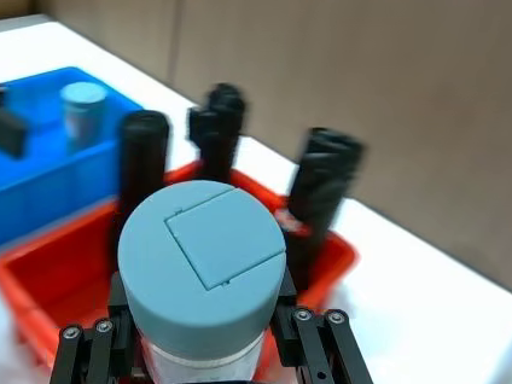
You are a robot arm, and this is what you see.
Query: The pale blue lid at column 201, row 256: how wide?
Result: 43 mm
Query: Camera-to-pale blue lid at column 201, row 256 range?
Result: 128 mm
